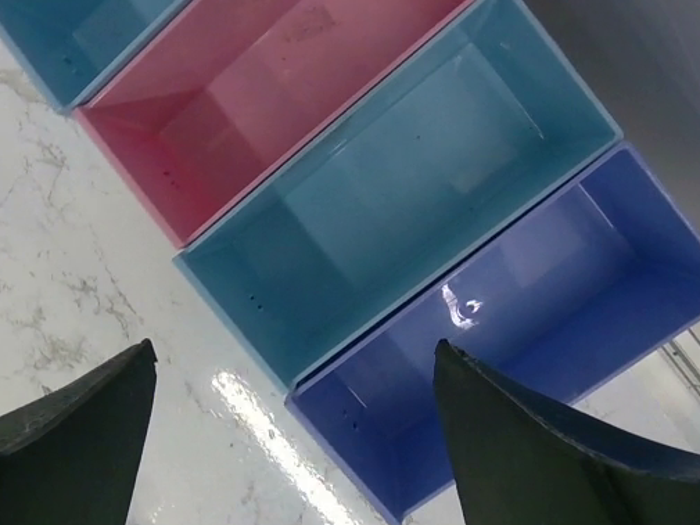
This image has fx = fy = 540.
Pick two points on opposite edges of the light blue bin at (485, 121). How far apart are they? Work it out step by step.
Actual size ~ 16.4 cm
Opposite edges: (234, 328), (564, 57)
Size in the image = sqrt((564 - 234)**2 + (328 - 57)**2) = 427 px
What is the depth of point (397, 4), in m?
0.268
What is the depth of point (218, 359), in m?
0.314
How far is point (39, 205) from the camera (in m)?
0.318
